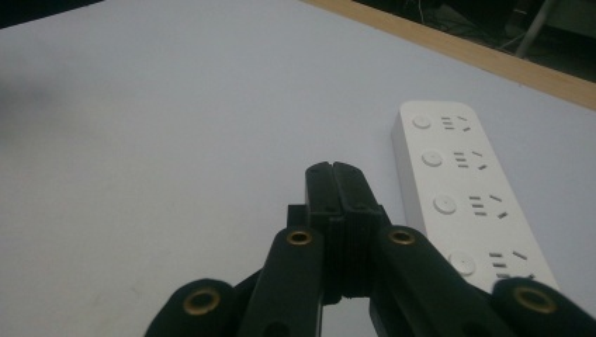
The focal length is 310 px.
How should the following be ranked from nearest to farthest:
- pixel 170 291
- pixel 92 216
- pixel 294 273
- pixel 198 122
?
pixel 294 273 → pixel 170 291 → pixel 92 216 → pixel 198 122

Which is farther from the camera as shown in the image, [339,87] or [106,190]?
[339,87]

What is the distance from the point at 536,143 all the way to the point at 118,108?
1.368 feet

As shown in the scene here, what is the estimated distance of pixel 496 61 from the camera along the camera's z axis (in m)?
0.381

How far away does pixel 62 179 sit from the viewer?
26.1 centimetres

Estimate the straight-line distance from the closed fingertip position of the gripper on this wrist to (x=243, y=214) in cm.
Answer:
13.8

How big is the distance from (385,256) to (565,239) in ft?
0.780

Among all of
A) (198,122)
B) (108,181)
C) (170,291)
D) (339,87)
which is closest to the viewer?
(170,291)

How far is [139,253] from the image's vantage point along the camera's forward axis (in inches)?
8.55

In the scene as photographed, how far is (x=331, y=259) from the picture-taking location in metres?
0.077

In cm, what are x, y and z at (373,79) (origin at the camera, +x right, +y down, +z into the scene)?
(8.8, -10.3, 35.3)

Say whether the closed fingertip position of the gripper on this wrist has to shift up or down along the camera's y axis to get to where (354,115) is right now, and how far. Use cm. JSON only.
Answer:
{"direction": "up", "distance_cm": 6.0}

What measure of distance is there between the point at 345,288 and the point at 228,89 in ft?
0.999

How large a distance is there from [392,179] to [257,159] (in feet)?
0.388

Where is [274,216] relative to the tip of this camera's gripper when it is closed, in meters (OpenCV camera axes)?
(-0.026, 0.031, 0.124)

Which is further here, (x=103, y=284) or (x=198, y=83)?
(x=198, y=83)

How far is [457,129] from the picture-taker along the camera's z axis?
250mm

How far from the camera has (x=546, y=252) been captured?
0.707 feet

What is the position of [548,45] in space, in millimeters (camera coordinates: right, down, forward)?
(1019, -497, 1229)

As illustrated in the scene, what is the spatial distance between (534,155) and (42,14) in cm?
67.9

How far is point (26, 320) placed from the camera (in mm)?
189

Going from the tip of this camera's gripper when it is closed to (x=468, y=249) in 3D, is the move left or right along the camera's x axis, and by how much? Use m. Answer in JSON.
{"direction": "right", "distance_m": 0.094}

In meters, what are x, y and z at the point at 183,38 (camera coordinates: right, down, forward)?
(-0.157, -0.179, 0.419)

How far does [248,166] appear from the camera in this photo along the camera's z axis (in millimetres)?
269

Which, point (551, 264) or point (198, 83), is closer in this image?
point (551, 264)

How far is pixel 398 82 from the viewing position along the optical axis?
1.144ft

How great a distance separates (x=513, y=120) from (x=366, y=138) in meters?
0.156
